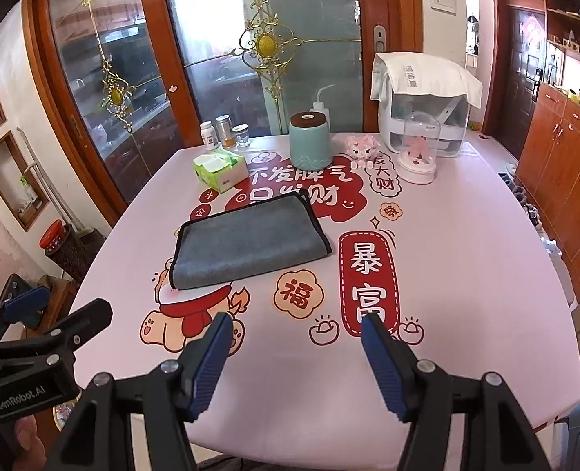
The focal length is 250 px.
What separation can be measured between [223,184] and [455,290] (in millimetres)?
569

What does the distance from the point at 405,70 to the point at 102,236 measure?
6.232 feet

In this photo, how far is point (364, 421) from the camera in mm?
247

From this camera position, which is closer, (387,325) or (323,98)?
(387,325)

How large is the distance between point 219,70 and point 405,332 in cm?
91.1

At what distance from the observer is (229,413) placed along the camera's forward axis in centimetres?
27.5

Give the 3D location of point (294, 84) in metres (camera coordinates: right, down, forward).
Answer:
(0.011, -0.514, 0.736)

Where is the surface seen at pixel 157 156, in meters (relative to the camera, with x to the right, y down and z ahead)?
(-0.639, -0.393, 1.048)

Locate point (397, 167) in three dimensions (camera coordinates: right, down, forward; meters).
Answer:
(0.276, -0.180, 0.589)

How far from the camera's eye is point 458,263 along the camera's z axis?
388 millimetres

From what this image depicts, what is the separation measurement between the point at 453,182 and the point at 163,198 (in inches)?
32.03

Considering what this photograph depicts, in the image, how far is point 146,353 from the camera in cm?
34.7

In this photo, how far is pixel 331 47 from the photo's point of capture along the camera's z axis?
62.1 cm

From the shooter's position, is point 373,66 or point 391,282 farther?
point 373,66

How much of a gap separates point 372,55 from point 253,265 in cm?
71.8

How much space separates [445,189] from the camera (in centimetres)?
53.3

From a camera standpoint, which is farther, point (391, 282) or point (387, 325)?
point (391, 282)

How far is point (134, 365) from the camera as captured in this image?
0.33 m

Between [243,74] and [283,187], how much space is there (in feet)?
1.54

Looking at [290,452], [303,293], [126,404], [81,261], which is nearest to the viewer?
[126,404]

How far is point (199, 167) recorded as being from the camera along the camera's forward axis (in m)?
0.63

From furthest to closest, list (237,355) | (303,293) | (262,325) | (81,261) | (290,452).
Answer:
(81,261) → (303,293) → (262,325) → (237,355) → (290,452)

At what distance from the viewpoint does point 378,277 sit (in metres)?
0.40
